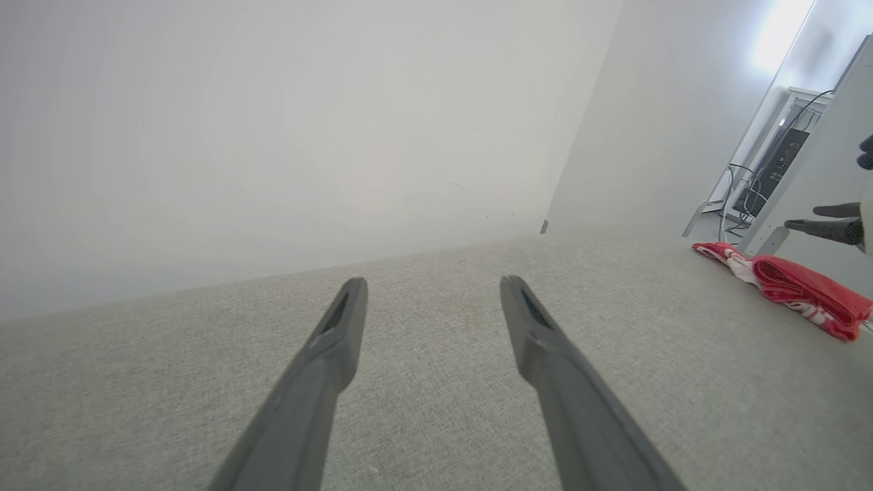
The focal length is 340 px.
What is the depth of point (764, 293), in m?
0.385
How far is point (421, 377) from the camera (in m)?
0.211
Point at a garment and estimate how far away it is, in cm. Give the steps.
Location: (805, 290)
Opposite edges: (771, 301), (792, 262)
Apparent size = sqrt((792 - 771)^2 + (301 - 262)^2) = 44 px
Real size ≈ 5.1 cm
Distance = focal length * real size / apparent size = 340 * 5.1 / 44 = 39.4 cm
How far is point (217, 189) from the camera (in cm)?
37.0
